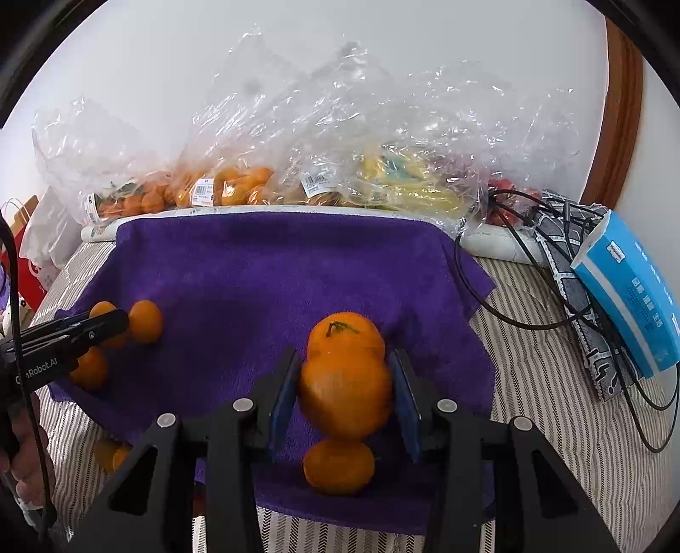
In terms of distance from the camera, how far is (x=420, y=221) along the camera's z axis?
210mm

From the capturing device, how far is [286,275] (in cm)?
21.5

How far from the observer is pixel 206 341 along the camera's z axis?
173 millimetres

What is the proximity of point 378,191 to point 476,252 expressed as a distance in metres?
0.11

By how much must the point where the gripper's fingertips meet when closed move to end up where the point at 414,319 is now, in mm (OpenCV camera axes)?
(46, -16, 46)

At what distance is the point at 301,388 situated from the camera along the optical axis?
105 millimetres

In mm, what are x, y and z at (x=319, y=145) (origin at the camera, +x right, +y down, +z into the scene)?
(-28, -162, 262)

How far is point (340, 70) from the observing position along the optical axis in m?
0.24

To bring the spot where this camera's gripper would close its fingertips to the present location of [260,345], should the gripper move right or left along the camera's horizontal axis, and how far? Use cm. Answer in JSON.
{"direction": "left", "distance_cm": 5.9}

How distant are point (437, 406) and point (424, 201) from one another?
0.620ft

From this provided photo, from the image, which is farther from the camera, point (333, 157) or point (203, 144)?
point (203, 144)

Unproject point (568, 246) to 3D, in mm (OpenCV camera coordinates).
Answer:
(231, -45, 196)

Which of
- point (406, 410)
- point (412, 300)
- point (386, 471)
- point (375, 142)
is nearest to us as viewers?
point (406, 410)

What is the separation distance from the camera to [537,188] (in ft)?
0.76

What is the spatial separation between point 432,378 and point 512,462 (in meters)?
0.08

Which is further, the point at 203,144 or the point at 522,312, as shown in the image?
the point at 203,144

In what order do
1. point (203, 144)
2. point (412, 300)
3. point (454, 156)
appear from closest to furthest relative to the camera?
point (412, 300), point (454, 156), point (203, 144)

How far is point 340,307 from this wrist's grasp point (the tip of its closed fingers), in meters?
0.07

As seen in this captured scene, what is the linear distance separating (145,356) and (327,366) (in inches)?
6.43

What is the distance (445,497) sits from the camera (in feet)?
0.14

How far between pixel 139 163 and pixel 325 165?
33.0 cm

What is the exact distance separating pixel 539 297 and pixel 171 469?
28.3 centimetres

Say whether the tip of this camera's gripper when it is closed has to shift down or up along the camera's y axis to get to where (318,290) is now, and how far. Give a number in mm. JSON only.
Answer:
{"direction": "up", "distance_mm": 36}

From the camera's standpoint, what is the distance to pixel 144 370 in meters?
0.15

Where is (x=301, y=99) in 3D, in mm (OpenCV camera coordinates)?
(-54, -231, 254)

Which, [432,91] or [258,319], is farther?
[432,91]

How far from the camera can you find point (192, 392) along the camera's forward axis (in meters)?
0.14
